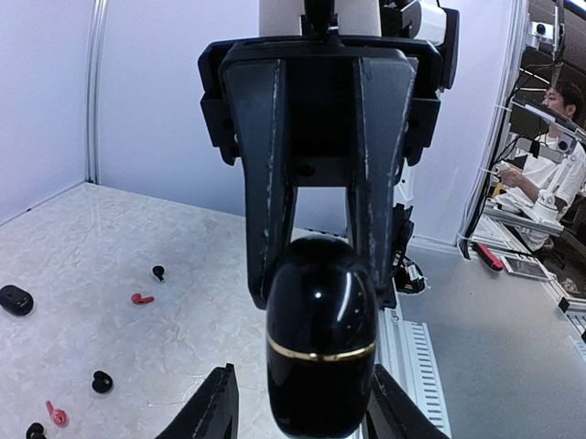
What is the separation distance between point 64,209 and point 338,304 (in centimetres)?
75.7

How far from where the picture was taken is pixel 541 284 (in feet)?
2.015

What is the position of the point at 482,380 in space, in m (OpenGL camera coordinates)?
(0.260, -0.220, -0.355)

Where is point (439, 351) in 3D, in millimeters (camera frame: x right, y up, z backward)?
(208, -188, -404)

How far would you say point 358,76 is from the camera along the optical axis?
96 millimetres

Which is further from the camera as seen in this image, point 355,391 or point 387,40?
point 387,40

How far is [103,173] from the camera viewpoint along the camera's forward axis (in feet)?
2.692

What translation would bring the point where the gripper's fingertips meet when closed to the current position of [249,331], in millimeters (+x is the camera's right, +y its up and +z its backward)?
(-60, -95, -310)

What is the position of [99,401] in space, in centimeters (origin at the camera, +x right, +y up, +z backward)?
(-20.2, -18.7, -25.6)

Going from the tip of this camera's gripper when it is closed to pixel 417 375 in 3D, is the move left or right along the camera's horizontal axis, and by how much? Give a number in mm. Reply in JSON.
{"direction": "right", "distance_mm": 156}

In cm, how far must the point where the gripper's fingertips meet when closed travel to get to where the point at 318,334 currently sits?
4.9

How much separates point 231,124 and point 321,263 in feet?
0.299

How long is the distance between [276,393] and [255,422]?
0.909 feet

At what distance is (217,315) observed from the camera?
0.420 m

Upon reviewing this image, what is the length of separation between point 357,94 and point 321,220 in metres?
0.681

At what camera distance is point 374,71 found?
9.5cm

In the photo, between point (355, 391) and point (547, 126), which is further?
point (547, 126)

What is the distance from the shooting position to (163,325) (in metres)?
0.382

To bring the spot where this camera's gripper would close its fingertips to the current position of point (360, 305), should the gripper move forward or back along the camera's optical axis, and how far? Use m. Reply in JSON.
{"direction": "back", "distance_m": 0.035}

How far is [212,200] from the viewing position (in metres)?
0.801

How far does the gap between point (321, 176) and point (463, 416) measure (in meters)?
0.356

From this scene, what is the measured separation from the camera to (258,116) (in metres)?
0.095

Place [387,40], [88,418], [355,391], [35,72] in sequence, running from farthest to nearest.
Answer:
1. [35,72]
2. [88,418]
3. [387,40]
4. [355,391]

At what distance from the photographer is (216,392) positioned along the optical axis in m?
0.078

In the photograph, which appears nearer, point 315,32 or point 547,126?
point 315,32

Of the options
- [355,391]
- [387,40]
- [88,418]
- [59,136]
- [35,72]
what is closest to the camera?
[355,391]

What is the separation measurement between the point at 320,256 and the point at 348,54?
75 millimetres
